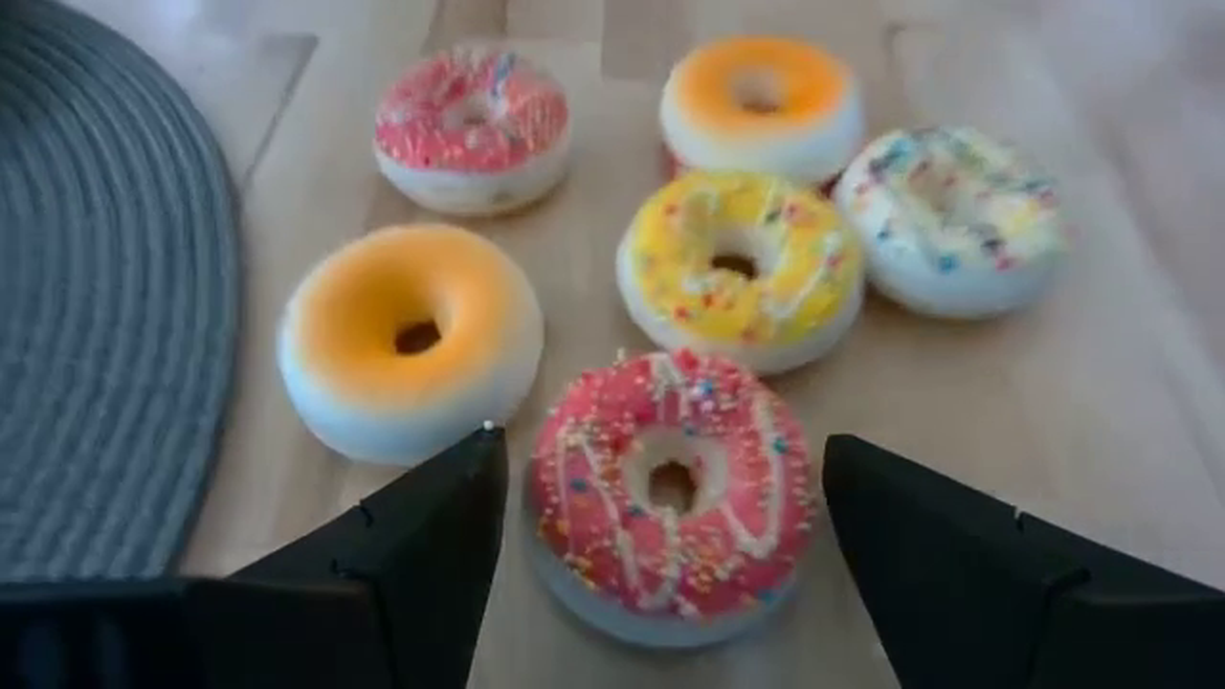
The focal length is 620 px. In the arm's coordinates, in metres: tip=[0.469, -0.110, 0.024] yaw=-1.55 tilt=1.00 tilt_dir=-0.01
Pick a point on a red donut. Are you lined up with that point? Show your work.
Red donut: at (695, 565)
Spot straight below the gripper: (675, 457)
Offset right in the image: about 0.001 m
Offset up in the image: about -0.021 m
Image right, in the arm's axes = (cos(yaw), sin(yaw)) = (cos(-1.55), sin(-1.55)) = (0.021, -1.000)
Image up, in the arm's axes = (-sin(yaw), cos(yaw)) = (1.000, 0.021)
Move = offset right * image right + offset up * image up = 0.001 * (0.021, -1.000) + (-0.021) * (1.000, 0.021) = (-0.021, -0.001) m
Goal = tip + move = (0.469, -0.110) + (-0.021, -0.001) = (0.448, -0.111) m
Distance to move = sqrt((-0.021)^2 + (-0.001)^2) = 0.021 m
Lined up (within 0.02 m)? 0.021 >= 0.02, so no
